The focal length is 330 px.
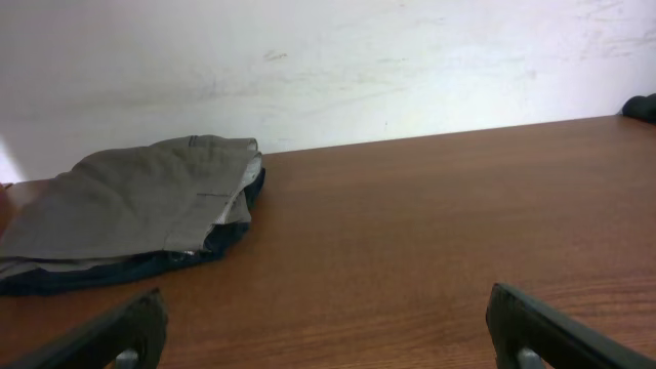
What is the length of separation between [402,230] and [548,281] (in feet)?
0.499

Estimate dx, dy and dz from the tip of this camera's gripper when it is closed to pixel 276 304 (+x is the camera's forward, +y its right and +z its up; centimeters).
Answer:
(21.9, -4.9, -8.0)

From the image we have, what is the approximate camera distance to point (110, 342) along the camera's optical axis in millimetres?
71

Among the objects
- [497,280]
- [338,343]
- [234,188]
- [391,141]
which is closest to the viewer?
[338,343]

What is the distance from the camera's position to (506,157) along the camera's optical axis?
0.531 meters

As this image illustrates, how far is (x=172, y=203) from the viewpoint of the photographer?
0.386 meters

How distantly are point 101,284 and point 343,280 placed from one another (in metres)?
0.256

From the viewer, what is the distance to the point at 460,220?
400 millimetres

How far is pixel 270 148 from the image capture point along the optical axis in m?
0.624

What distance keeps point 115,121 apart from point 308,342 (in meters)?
0.527

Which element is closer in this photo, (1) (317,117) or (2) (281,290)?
(2) (281,290)

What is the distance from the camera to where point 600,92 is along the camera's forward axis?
62.0 cm

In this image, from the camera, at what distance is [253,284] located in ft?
1.119

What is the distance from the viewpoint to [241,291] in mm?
334

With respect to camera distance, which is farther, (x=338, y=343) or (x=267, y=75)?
(x=267, y=75)

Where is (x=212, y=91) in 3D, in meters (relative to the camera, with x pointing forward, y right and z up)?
(0.567, -0.198, 0.159)

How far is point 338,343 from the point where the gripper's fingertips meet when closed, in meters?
0.203

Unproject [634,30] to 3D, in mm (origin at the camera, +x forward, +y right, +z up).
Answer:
(569, 528, 267)

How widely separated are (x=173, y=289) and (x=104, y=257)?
7.3 cm

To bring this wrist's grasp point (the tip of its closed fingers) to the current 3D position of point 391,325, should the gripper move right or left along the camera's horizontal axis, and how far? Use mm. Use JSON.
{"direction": "right", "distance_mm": 54}

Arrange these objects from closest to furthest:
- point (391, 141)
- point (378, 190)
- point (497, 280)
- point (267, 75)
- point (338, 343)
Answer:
point (338, 343) < point (497, 280) < point (378, 190) < point (267, 75) < point (391, 141)

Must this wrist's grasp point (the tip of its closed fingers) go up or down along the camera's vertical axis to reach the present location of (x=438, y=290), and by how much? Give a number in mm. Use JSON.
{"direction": "down", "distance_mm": 65}

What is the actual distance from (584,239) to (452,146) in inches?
10.58

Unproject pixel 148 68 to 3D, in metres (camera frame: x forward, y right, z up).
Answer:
(0.540, -0.296, 0.191)

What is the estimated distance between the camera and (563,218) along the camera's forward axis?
0.386 metres

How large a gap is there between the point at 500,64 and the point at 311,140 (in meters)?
0.362
